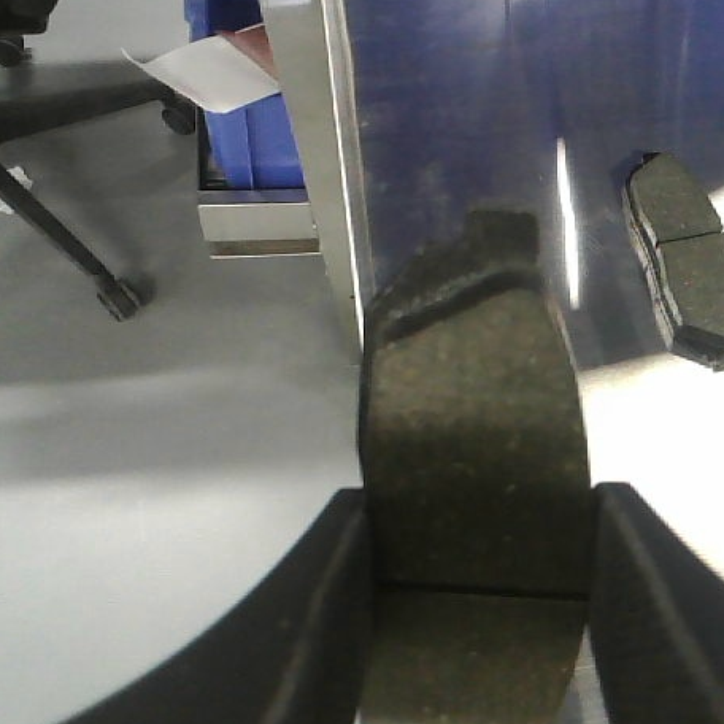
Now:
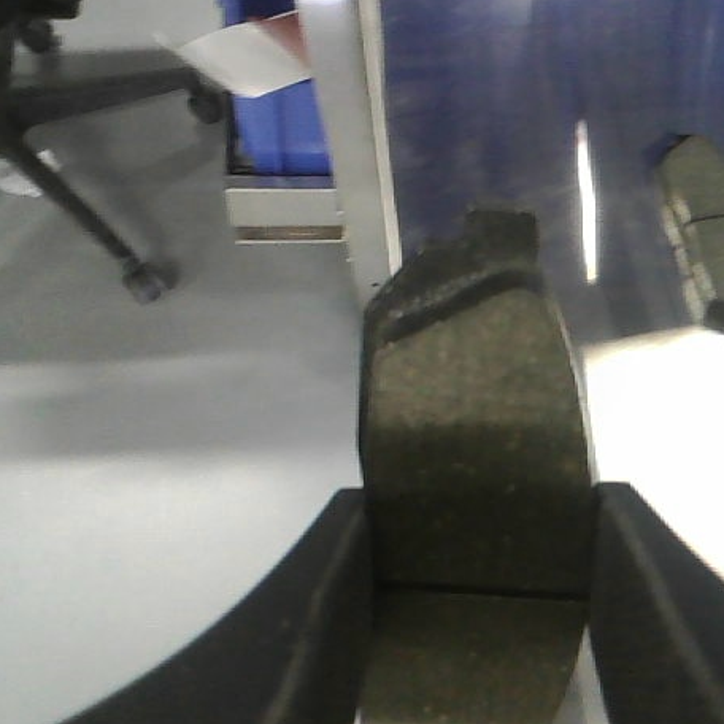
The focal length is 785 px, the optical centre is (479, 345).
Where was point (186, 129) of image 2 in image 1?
[159, 142]
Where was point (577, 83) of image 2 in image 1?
[544, 101]
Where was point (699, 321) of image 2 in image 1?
[668, 348]
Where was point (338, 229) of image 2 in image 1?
[315, 242]
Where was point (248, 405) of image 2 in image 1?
[229, 421]
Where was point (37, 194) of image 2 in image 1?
[10, 211]
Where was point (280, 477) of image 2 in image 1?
[262, 493]
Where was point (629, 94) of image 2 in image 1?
[597, 111]
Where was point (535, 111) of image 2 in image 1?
[502, 131]
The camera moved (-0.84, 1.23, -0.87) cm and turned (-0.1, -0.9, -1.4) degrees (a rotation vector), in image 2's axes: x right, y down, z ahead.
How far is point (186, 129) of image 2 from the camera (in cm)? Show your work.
In image 1: (159, 142)
Lens distortion: small
Without the rotation = (159, 142) rotated by (0.1, 0.9, 1.4) degrees = (178, 134)
Shift in x = 178 - 186 = -8 px, too small to triangulate
Depth by eye ~ 146.1 cm
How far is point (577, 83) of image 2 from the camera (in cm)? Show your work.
In image 1: (544, 101)
Lens distortion: small
Without the rotation = (544, 101) rotated by (0.1, 0.9, 1.4) degrees = (562, 101)
Shift in y = 101 - 83 = 18 px
Pixels from centre = 101 - 345 = -244 px
Depth = (focal length * move down - pixels from centre * move ahead) / shift = (785 * 1.23 - (-244) * (-0.87)) / 18 = (965.55 - 212.28) / 18 = 753.27 / 18 = 41.8 cm
